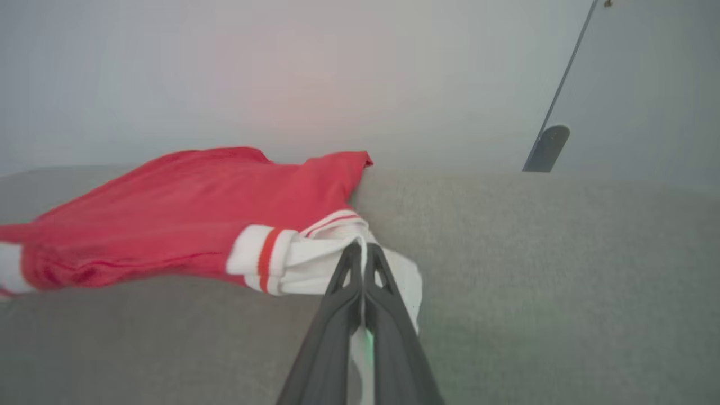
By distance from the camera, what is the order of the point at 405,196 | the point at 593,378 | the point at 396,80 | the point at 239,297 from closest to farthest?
the point at 593,378 → the point at 239,297 → the point at 405,196 → the point at 396,80

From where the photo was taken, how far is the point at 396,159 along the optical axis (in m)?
0.514

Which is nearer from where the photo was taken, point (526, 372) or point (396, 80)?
point (526, 372)

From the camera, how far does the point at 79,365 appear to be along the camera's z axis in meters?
0.203

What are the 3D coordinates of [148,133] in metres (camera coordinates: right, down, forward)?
(-0.427, -0.139, 0.554)

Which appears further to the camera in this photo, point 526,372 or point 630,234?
point 630,234

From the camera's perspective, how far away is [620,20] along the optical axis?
1.036ft

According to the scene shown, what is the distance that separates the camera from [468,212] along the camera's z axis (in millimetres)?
256

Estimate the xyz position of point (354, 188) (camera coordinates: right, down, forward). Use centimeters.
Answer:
(-0.5, -1.3, 29.0)

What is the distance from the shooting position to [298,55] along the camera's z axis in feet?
1.286

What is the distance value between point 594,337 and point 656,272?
0.084 m

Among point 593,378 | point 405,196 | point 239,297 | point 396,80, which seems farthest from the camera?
point 396,80

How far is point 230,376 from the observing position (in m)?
0.188

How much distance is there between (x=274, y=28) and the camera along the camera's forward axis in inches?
14.44

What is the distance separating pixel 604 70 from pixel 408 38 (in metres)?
0.268

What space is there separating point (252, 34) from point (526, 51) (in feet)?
1.181

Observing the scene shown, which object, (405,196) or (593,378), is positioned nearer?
(593,378)

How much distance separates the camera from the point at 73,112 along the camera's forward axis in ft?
1.751

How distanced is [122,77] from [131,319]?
1.453 ft

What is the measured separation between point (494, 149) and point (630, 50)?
0.207m

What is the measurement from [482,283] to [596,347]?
8.0 cm

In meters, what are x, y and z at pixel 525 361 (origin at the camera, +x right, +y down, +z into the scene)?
(0.108, 0.104, 0.177)

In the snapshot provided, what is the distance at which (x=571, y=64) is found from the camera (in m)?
0.352
